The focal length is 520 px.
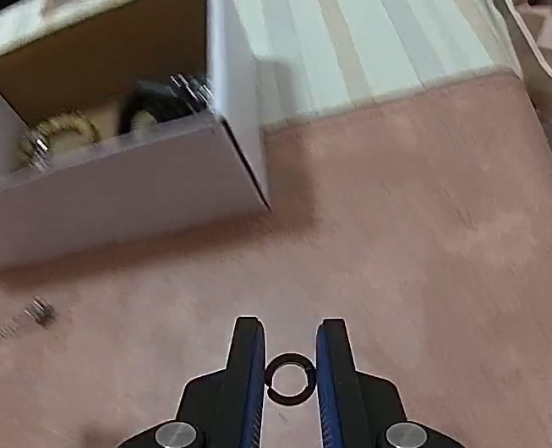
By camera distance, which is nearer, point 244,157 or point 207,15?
point 244,157

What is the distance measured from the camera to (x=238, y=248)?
0.252 m

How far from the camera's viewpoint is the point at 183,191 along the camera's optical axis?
23.8cm

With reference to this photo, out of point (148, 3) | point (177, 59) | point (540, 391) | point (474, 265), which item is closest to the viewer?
point (540, 391)

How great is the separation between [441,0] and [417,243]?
17.8 centimetres

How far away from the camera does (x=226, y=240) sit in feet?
0.842

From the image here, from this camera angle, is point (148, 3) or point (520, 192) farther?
point (148, 3)

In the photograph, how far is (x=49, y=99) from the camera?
326mm

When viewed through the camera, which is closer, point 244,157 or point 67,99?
point 244,157

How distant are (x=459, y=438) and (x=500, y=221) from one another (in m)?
0.099

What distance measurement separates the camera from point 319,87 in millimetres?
292

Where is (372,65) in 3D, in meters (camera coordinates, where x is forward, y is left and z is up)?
(0.290, -0.056, 0.092)

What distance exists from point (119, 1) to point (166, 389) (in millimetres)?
213

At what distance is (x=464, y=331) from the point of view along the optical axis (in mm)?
203

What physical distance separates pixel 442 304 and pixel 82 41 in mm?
253

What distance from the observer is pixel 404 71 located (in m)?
0.282

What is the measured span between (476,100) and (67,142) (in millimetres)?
255

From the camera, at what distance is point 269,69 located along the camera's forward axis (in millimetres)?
311

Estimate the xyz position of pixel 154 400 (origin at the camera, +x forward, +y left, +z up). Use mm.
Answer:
(224, 55, -80)

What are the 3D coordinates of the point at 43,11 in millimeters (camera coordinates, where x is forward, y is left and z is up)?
(445, 230, 206)

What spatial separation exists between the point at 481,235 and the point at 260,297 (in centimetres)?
10.4

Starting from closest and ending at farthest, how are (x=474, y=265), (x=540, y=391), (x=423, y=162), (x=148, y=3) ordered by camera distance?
(x=540, y=391) → (x=474, y=265) → (x=423, y=162) → (x=148, y=3)

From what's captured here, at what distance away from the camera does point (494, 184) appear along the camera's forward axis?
233 mm
